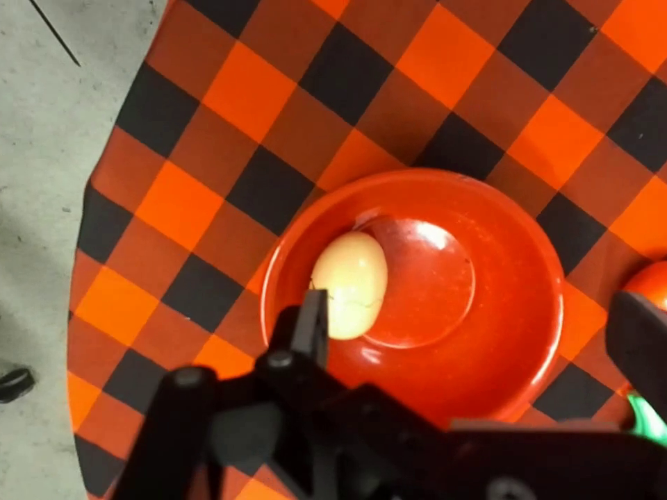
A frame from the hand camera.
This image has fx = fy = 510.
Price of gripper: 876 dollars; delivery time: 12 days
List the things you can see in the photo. I can see a bowl, an egg, a checked tablecloth, a black gripper, a grey floor, and part of a round red object with something green near it at the right edge.
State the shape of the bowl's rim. The bowl's rim is round.
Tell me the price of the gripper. The gripper costs 876 dollars.
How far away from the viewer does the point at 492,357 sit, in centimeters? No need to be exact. Around 31cm
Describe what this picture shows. A black gripper reaches over a red bowl holding a pale, cracked-looking egg, on a table covered with an orange and black checked cloth.
